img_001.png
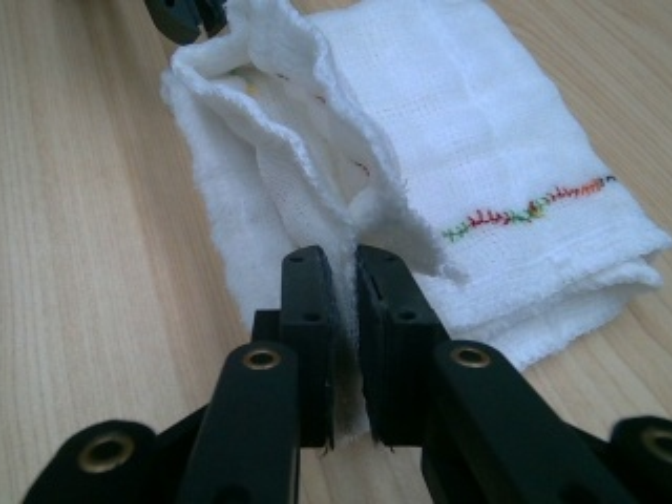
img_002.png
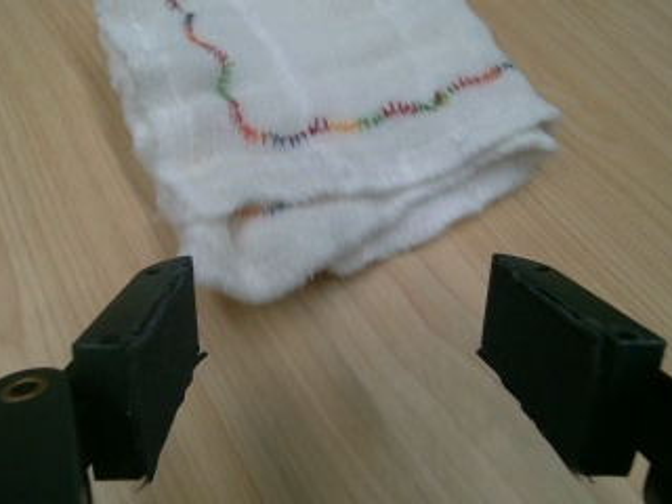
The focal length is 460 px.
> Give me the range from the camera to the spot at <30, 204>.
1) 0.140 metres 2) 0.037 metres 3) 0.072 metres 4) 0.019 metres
1
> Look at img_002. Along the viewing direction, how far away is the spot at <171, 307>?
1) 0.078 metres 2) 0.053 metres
1
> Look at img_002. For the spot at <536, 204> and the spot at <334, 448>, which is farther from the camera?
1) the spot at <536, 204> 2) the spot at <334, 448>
1
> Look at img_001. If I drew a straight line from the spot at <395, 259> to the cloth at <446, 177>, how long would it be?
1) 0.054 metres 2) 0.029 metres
1
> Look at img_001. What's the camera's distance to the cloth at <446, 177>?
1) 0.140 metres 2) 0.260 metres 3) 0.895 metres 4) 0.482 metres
1
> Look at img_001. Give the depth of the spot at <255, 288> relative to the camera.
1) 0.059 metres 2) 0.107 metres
2
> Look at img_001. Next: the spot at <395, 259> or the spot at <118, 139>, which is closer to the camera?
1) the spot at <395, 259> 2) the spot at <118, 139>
1
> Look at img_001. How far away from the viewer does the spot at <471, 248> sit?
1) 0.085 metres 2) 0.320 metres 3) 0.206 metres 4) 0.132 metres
4
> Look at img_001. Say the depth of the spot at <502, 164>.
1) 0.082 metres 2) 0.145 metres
2
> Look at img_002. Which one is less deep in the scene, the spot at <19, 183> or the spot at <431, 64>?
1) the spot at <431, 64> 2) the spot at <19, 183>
2
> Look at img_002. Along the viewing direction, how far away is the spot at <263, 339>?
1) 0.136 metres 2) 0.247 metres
1
